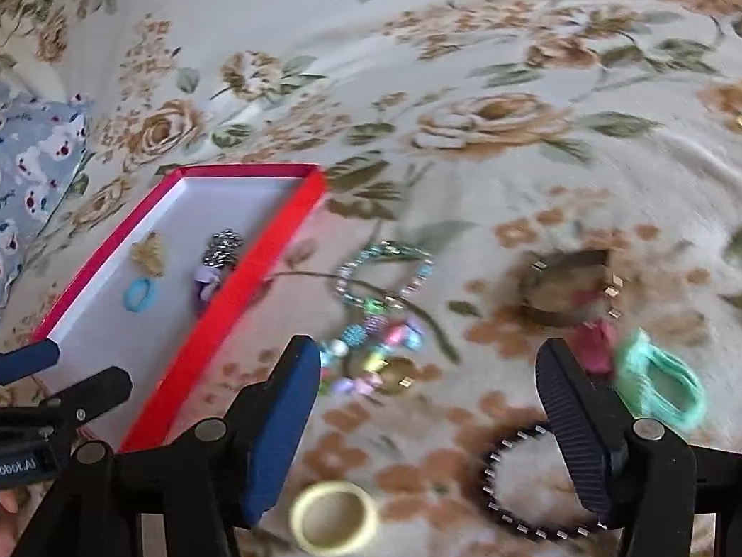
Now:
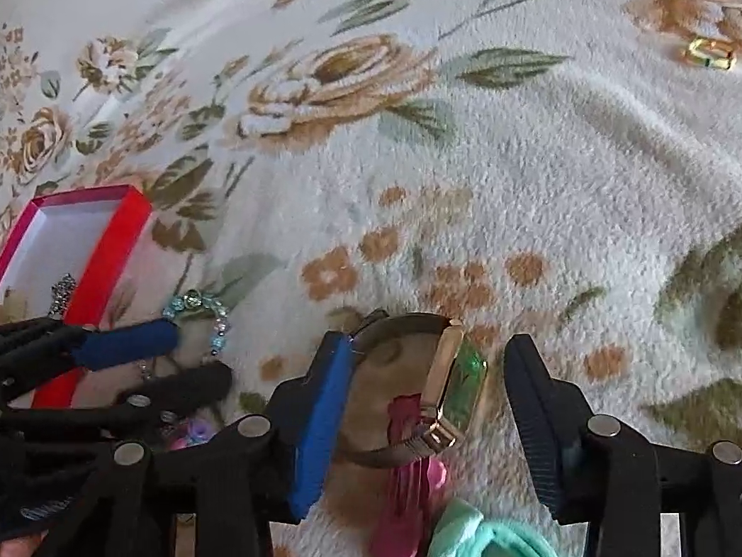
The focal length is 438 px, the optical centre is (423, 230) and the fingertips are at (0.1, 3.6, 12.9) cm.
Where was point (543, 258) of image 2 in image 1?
[657, 227]
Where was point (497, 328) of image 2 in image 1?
[634, 260]
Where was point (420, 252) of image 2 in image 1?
[579, 222]
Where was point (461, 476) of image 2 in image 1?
[623, 332]
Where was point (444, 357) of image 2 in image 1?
[606, 270]
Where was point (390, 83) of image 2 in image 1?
[542, 126]
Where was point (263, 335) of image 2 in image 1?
[466, 267]
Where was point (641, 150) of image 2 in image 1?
[710, 176]
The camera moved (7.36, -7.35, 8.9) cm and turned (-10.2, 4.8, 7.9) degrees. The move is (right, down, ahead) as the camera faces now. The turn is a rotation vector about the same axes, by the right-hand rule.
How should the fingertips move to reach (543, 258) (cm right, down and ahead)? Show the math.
In image 1: (657, 227)
Lens distortion: significant, but it mostly cancels in the depth
Corrected for the turn = (657, 227) rotated by (10.2, -4.8, -7.9) degrees = (609, 121)
Parallax in y = 121 - 258 = -137 px
Pixels from centre = 121 - 230 = -109 px
Depth = (focal length · move down - pixels from centre · move ahead) / parallax = (438 · (-7.35) - (-109) · 8.9) / (-137) = (-3219.3 - (-970.1)) / (-137) = -2249.2 / (-137) = 16.4 cm
Right of the camera = (x - centre x) · depth / focal length = (543 - 423) · 16.4 / 438 = 4.5 cm
Down from the camera = (y - centre y) · depth / focal length = (258 - 230) · 16.4 / 438 = 1.0 cm
From the fingertips = (right, down, depth) - fingertips = (4.5, 1.0, 16.4) - (0.1, 3.6, 12.9) = (4.4, -2.6, 3.5) cm
Between the fingers? no
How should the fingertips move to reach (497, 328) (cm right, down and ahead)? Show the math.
In image 1: (634, 260)
Lens distortion: significant, but it mostly cancels in the depth
Corrected for the turn = (634, 260) rotated by (10.2, -4.8, -7.9) degrees = (589, 156)
Parallax in y = 156 - 328 = -172 px
Pixels from centre = 156 - 230 = -74 px
Depth = (focal length · move down - pixels from centre · move ahead) / parallax = (438 · (-7.35) - (-74) · 8.9) / (-172) = (-3219.3 - (-658.6)) / (-172) = -2560.7 / (-172) = 14.9 cm
Right of the camera = (x - centre x) · depth / focal length = (497 - 423) · 14.9 / 438 = 2.5 cm
Down from the camera = (y - centre y) · depth / focal length = (328 - 230) · 14.9 / 438 = 3.3 cm
From the fingertips = (right, down, depth) - fingertips = (2.5, 3.3, 14.9) - (0.1, 3.6, 12.9) = (2.4, -0.3, 2.0) cm
Between the fingers? no
